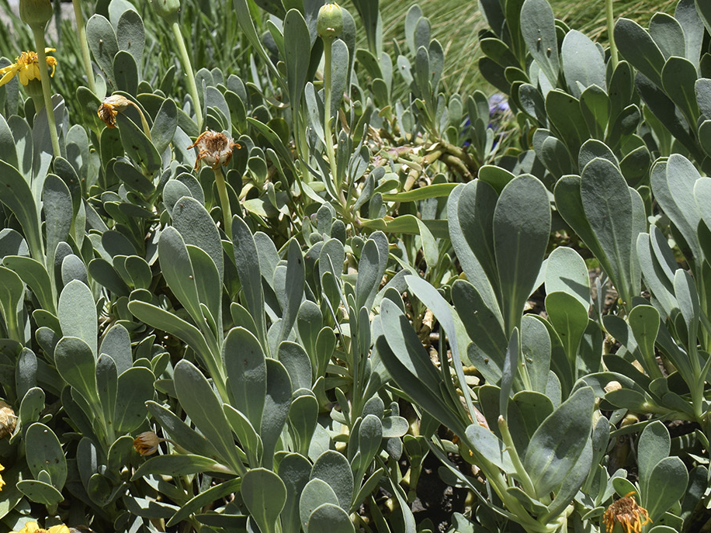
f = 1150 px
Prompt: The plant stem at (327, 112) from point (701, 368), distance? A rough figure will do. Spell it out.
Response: ten inches

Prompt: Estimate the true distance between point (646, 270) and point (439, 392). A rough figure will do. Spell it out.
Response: five inches

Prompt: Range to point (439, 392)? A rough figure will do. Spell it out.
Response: twenty inches

